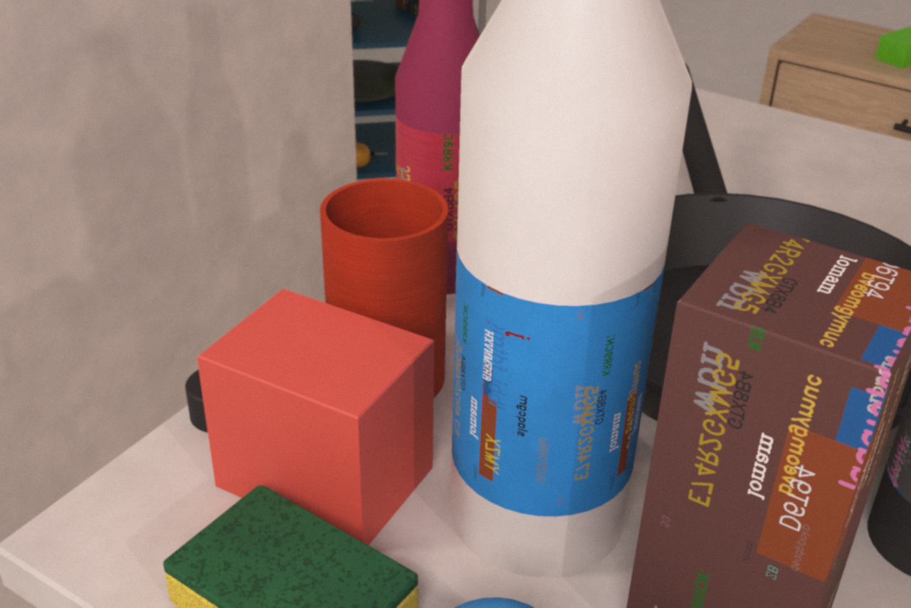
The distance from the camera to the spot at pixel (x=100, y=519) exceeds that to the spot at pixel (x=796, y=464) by 15 centimetres.
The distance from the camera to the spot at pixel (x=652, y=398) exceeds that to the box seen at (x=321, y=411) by 10 centimetres.
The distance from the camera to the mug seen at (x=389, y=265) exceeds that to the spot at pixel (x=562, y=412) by 10 centimetres.
